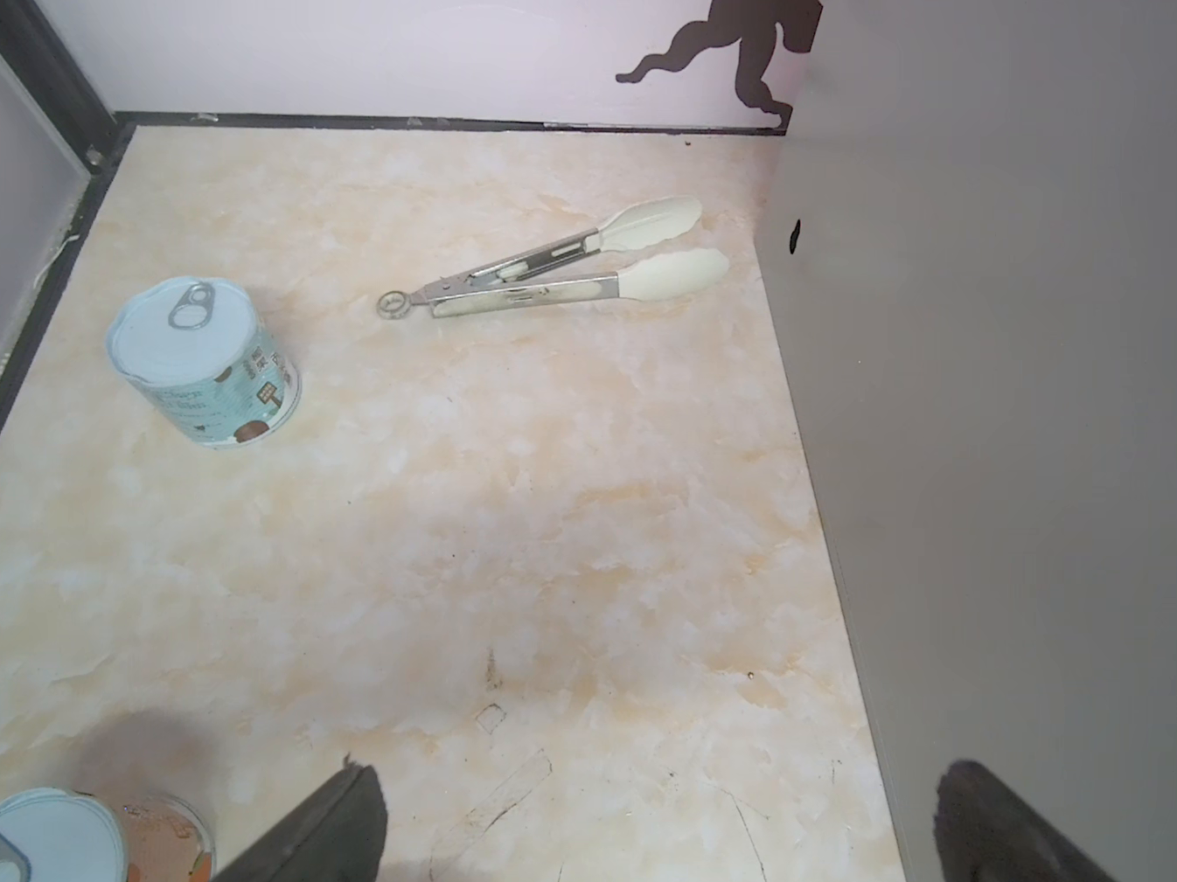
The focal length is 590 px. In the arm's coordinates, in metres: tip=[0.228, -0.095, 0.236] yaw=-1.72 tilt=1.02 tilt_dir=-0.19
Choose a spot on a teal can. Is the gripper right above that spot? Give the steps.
Teal can: pixel (192, 345)
Going straight down, the gripper lands at: (612, 839)
Gap right in the picture: about -0.242 m
Gap up in the picture: about 0.218 m
Picture right, in the arm's axes = (cos(yaw), sin(yaw)) = (cos(-1.72), sin(-1.72)) = (-0.149, -0.989)
Picture up, in the arm's axes = (-sin(yaw), cos(yaw)) = (0.989, -0.149)
Move = gap right * picture right + gap up * picture up = -0.242 * (-0.149, -0.989) + 0.218 * (0.989, -0.149) = (0.252, 0.207) m
Goal = tip + move = (0.228, -0.095) + (0.252, 0.207) = (0.480, 0.112) m
Distance to move = sqrt(0.252^2 + 0.207^2) = 0.326 m
Lined up (within 0.02 m)? 0.326 >= 0.02, so no
